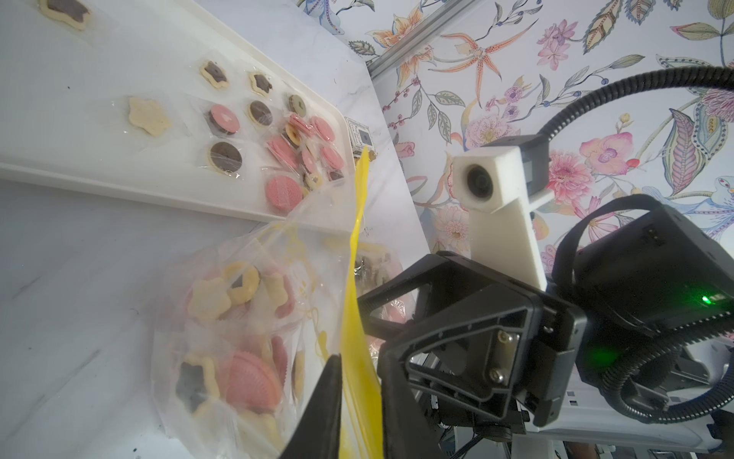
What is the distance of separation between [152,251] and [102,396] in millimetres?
90

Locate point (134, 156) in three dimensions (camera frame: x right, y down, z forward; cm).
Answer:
(-18.4, -5.1, 20.7)

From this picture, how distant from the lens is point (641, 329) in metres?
0.150

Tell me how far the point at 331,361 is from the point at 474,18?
0.847 meters

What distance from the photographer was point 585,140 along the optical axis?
22.60 inches

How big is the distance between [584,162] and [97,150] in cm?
79.9

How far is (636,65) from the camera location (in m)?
0.523

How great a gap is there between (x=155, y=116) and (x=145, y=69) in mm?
45

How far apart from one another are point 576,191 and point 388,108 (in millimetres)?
540

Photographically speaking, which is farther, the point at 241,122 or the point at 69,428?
the point at 241,122

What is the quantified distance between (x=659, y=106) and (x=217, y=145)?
2.602 ft

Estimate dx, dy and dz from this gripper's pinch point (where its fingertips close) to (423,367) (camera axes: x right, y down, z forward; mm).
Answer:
(30, 17, 34)

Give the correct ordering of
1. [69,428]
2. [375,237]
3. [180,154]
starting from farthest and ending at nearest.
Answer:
[375,237] → [180,154] → [69,428]

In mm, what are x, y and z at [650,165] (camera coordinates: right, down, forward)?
(586, -112, 525)

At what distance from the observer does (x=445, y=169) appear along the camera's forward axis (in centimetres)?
73.5

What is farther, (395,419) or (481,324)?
(481,324)

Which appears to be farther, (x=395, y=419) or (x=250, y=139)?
(x=250, y=139)

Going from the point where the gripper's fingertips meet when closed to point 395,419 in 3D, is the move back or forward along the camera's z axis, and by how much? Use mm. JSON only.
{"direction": "back", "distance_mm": 29}

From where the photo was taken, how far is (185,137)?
24.4 centimetres

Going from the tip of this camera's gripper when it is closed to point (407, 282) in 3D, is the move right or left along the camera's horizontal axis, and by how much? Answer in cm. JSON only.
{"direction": "right", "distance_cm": 2.8}

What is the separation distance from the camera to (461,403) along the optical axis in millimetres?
128

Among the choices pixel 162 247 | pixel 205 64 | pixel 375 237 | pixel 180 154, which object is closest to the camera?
pixel 162 247

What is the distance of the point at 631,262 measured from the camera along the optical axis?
0.476 feet

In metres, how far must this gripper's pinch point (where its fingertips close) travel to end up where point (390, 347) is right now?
0.023

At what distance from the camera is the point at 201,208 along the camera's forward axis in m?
0.234

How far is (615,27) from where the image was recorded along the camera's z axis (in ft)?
1.750

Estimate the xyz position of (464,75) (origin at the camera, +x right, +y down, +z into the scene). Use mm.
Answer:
(270, -374, 691)
